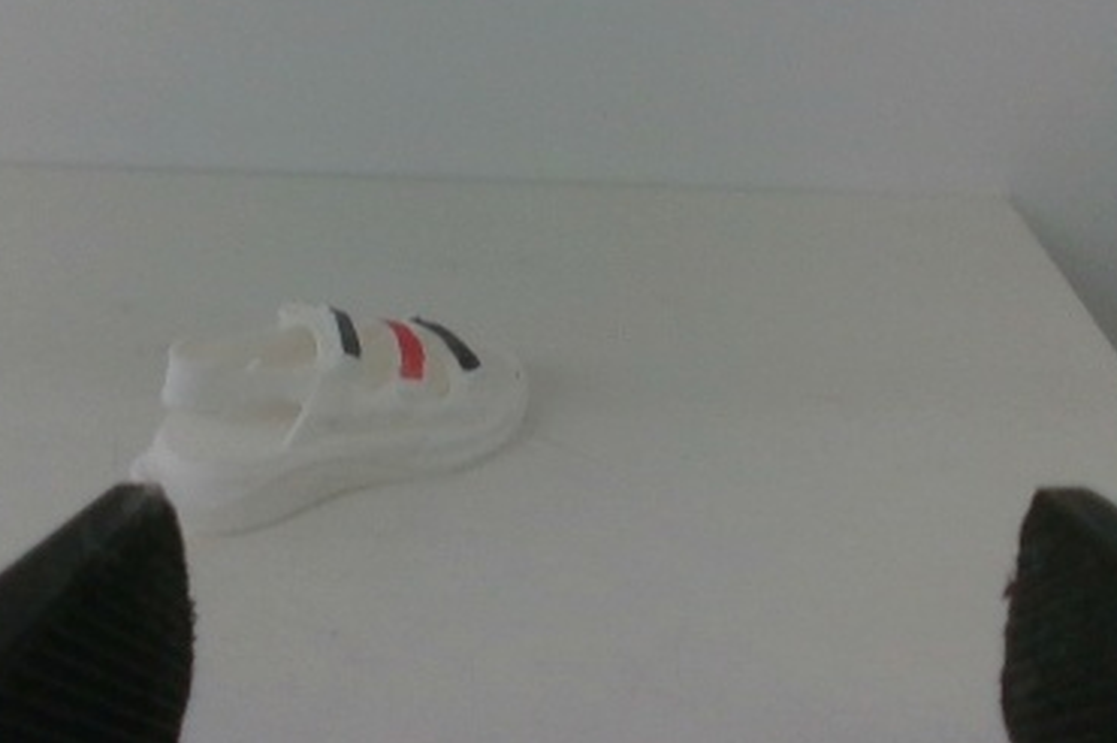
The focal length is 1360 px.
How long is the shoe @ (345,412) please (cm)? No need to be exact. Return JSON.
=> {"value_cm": 12}
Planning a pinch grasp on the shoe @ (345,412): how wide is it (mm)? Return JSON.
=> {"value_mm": 63}
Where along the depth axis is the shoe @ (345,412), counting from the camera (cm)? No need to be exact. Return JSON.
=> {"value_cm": 42}
